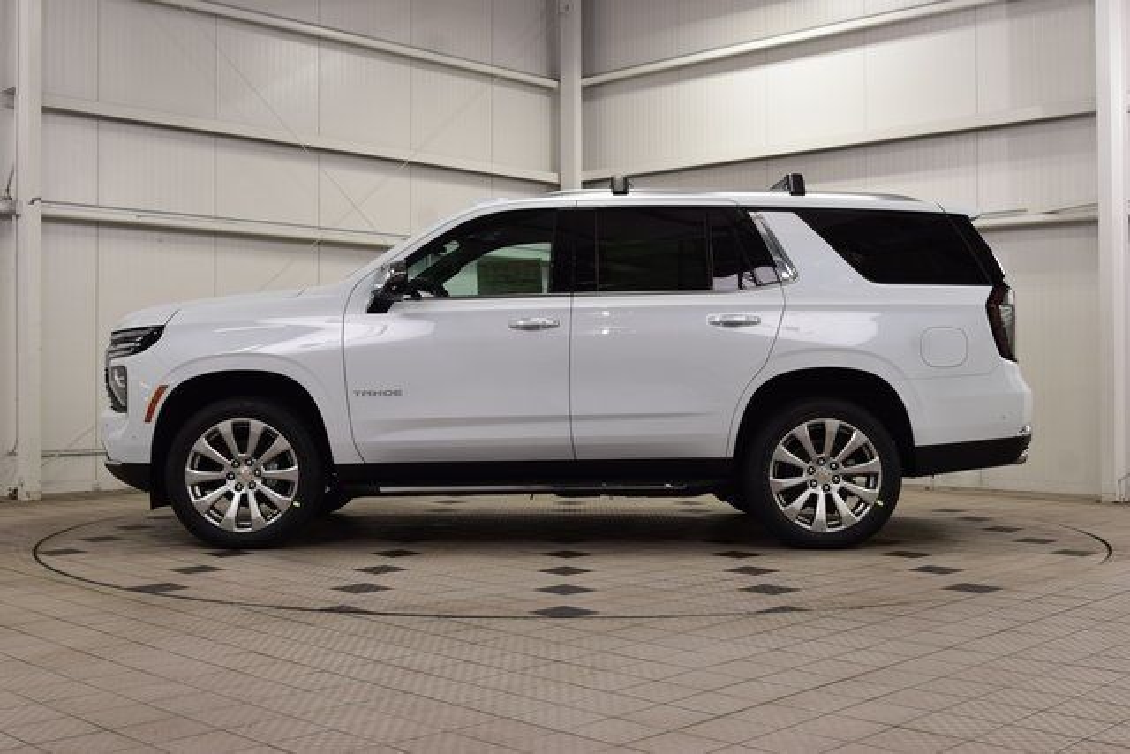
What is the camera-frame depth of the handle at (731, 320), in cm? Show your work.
Edge pixels: (708, 320), (761, 320)
True size parallel to the image plane ~ 27.9 cm
Size in the image = 761 - 708 = 53 px
Focal length ~ 1350 px
Distance from the camera = focal length * true size / size in the image = 1350 * 27.9 / 53 = 710.7 cm
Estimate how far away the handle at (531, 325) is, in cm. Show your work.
Edge pixels: (508, 326), (560, 322)
True size parallel to the image plane ~ 27.3 cm
Size in the image = sqrt((560 - 508)**2 + (326 - 322)**2) = 52 px
Distance from the camera = focal length * true size / size in the image = 1350 * 27.3 / 52 = 708.8 cm
